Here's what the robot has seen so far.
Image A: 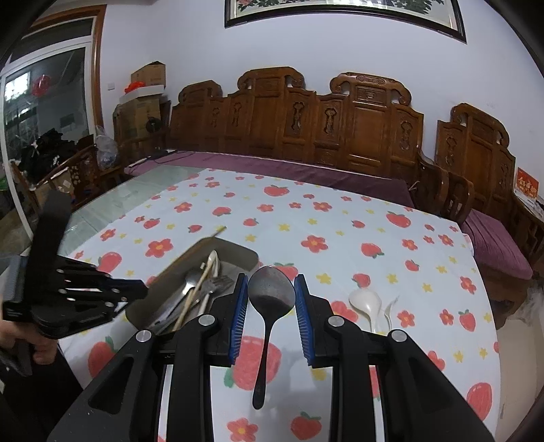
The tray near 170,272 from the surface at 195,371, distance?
29.0 centimeters
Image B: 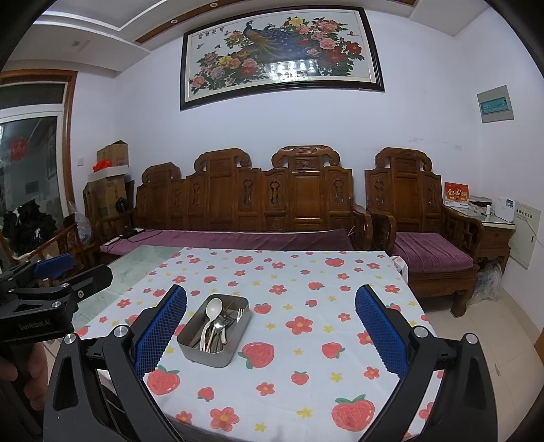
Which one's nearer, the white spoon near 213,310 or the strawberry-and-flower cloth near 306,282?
the white spoon
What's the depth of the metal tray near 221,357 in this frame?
36.4 centimeters
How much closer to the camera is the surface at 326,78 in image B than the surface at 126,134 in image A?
19.9 centimeters
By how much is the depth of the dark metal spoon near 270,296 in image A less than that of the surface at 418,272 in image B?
76.4 centimeters
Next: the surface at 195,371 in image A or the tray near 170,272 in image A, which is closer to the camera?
the surface at 195,371 in image A
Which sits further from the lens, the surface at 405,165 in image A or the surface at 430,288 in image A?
the surface at 405,165 in image A
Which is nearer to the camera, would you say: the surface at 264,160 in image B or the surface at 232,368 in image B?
the surface at 232,368 in image B
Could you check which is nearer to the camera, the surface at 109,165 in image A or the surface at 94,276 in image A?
the surface at 94,276 in image A
